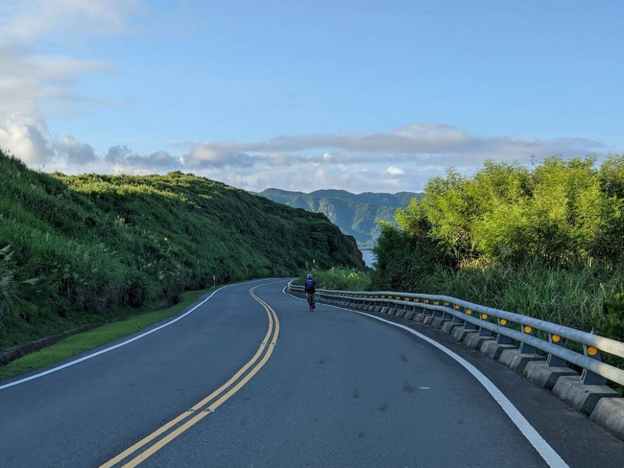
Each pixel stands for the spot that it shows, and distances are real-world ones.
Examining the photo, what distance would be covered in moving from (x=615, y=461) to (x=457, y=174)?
26.1m

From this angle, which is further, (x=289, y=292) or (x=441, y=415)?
(x=289, y=292)

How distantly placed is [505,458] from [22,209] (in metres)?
25.7

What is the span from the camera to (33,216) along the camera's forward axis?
26.3m

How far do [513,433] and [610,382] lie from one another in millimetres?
2734

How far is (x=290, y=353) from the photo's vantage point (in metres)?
11.8

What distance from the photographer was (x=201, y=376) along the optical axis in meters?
9.49

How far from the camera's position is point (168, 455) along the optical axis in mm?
5449

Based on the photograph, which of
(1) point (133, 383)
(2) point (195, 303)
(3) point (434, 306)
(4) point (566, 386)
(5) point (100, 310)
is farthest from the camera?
(2) point (195, 303)

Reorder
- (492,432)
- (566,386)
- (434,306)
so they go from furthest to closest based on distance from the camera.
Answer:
(434,306)
(566,386)
(492,432)

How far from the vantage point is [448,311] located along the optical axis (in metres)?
15.0

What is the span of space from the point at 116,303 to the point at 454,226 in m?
15.7

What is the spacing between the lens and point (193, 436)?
19.8 feet

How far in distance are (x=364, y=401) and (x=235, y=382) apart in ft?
7.84

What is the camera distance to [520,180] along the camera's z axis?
1097 inches

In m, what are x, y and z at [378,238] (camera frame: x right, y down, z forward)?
(3.74, 0.26, 31.70)

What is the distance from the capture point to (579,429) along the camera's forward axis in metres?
5.90

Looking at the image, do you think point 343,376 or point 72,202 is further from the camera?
point 72,202

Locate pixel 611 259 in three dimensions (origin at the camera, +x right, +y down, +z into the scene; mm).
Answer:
(10936, 946, 20672)

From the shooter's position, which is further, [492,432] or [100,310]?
[100,310]

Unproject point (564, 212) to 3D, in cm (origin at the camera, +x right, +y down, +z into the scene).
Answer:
(975, -83, 2184)

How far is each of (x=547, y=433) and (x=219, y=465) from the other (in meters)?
3.33

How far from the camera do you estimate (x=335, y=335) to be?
591 inches
